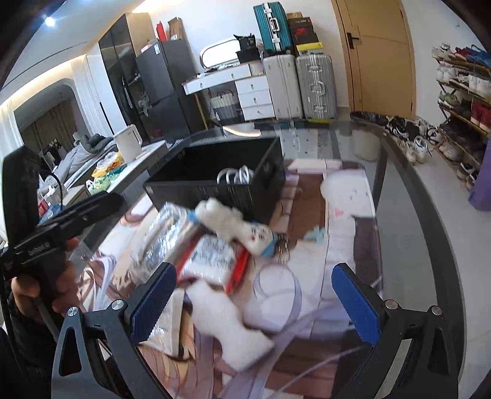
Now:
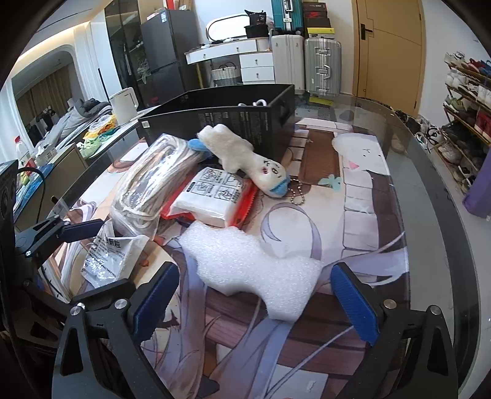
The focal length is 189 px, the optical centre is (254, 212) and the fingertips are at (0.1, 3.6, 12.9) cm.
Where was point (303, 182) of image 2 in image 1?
[290, 238]
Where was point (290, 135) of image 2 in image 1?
[280, 186]
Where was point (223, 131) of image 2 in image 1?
[214, 209]
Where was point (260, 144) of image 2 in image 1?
[248, 211]
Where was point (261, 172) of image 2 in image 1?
[250, 240]
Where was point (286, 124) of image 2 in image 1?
[271, 184]
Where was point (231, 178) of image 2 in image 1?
[226, 246]
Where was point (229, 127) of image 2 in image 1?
[220, 200]
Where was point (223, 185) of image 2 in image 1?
[220, 254]
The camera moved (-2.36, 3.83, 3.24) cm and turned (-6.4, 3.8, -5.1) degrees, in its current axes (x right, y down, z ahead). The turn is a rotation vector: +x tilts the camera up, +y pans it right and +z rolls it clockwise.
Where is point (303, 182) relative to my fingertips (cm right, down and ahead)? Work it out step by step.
In image 1: (290, 238)
Lens distortion: small
Without the rotation = (290, 238) rotated by (6.4, -3.8, 5.1) degrees = (275, 219)
Disparity in y = 219 - 182 = 37 px
Pixels from centre = 219 - 212 = 7 px
Depth = (focal length · move down - pixels from centre · move ahead) / disparity = (189 · 3.83 - 7 · 3.24) / 37 = (723.87 - 22.68) / 37 = 701.19 / 37 = 19.0 cm
Right of the camera = (x - centre x) · depth / focal length = (303 - 254) · 19.0 / 189 = 4.9 cm
Down from the camera = (y - centre y) · depth / focal length = (182 - 212) · 19.0 / 189 = -3.0 cm
From the fingertips = (right, down, depth) - fingertips = (4.9, -3.0, 19.0) - (0.1, 3.6, 12.9) = (4.8, -6.6, 6.1) cm
Between the fingers? no
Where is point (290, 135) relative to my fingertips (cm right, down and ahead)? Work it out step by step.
In image 1: (280, 186)
Lens distortion: too large to triangulate
Depth ≈ 22.7 cm
Right of the camera ≈ 4.6 cm
Down from the camera ≈ -10.0 cm
From the fingertips = (right, down, depth) - fingertips = (4.6, -10.0, 22.7) - (0.1, 3.6, 12.9) = (4.5, -13.6, 9.8) cm
Between the fingers? no
